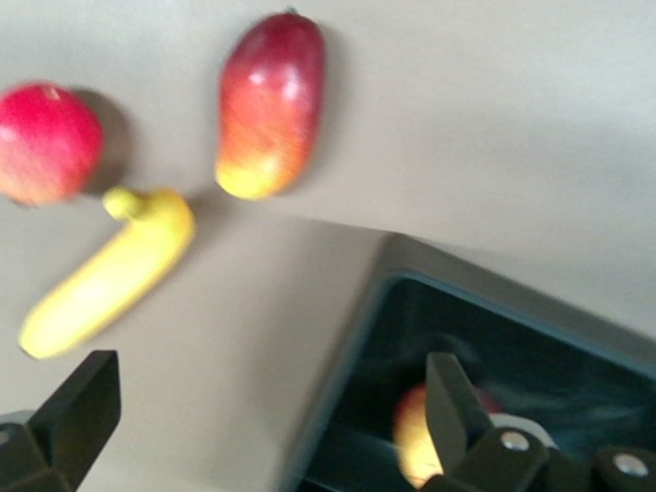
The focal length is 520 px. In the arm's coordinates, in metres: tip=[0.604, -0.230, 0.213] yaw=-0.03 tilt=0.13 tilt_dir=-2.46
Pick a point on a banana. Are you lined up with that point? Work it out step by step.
Banana: at (109, 274)
Where the gripper would land: (321, 216)
Error right in the image ~ -0.148 m
Error up in the image ~ -0.034 m
Image right, in the arm's axes = (cos(yaw), sin(yaw)) = (cos(-0.03), sin(-0.03)) = (1.000, -0.030)
Image up, in the arm's axes = (-sin(yaw), cos(yaw)) = (0.030, 1.000)
Move = error right * image right + error up * image up = -0.148 * (1.000, -0.030) + (-0.034) * (0.030, 1.000) = (-0.149, -0.030) m
New position = tip + move = (0.604, -0.230) + (-0.149, -0.030) = (0.455, -0.260) m
Length of the move = sqrt((-0.149)**2 + (-0.030)**2) = 0.152 m
Lined up (within 0.02 m)? 0.152 >= 0.02, so no
